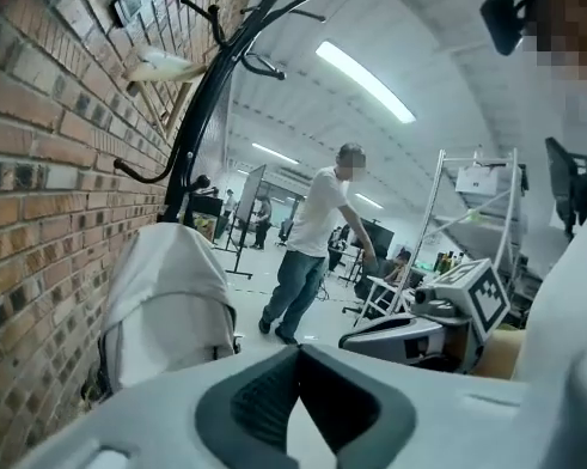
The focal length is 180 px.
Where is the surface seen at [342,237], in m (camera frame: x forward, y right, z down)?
(4.651, 1.287, 0.063)

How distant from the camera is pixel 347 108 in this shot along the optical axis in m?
2.395

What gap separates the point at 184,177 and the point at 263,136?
4301mm

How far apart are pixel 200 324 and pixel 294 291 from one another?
1160 mm

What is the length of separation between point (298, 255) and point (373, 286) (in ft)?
3.133

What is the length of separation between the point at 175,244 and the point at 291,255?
1.148 metres

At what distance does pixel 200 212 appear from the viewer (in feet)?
7.052

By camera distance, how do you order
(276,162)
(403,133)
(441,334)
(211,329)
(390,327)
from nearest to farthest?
(441,334), (390,327), (211,329), (403,133), (276,162)

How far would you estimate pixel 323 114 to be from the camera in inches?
108.52

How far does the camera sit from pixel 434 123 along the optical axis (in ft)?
6.080

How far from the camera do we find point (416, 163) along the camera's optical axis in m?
2.951

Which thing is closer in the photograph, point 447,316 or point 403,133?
point 447,316

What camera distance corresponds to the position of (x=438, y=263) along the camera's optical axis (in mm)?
1139

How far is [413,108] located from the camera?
182.4 centimetres

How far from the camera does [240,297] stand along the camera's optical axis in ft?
6.632

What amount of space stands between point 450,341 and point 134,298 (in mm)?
404

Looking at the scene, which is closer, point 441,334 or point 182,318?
point 441,334

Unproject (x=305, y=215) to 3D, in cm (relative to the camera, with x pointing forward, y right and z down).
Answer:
(139.3, 9.1, -14.4)

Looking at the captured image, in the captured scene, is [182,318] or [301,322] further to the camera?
[301,322]

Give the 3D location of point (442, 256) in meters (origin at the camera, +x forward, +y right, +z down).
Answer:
(1.116, 1.128, 0.133)

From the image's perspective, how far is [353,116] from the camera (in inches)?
99.75

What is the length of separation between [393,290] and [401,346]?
1.774 m

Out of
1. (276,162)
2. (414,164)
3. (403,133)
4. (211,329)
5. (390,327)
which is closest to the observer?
(390,327)
